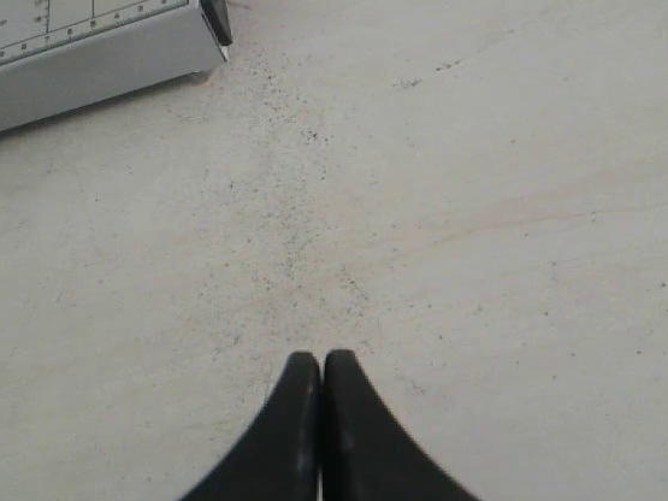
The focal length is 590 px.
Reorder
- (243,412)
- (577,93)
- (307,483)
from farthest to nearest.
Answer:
(577,93), (243,412), (307,483)

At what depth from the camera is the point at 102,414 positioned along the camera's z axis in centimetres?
20.3

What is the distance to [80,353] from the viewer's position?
0.706 ft

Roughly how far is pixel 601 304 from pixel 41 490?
188mm

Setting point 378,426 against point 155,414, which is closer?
point 378,426

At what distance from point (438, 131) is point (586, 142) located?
5.1 centimetres

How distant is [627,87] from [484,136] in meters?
0.052

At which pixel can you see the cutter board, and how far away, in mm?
[75,43], 230 mm

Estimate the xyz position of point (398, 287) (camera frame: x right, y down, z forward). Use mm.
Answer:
(22, 12, 200)

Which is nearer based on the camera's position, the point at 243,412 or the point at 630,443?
the point at 630,443

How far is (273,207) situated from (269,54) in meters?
0.077

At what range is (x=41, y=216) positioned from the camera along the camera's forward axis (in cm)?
24.6

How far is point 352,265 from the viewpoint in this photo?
0.678 feet

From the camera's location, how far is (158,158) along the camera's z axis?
9.68 inches

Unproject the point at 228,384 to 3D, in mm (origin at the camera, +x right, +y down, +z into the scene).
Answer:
(-35, 45, 198)

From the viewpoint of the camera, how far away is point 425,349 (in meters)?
0.189

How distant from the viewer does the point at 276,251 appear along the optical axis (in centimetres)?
21.5

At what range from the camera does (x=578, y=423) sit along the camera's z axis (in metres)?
0.172
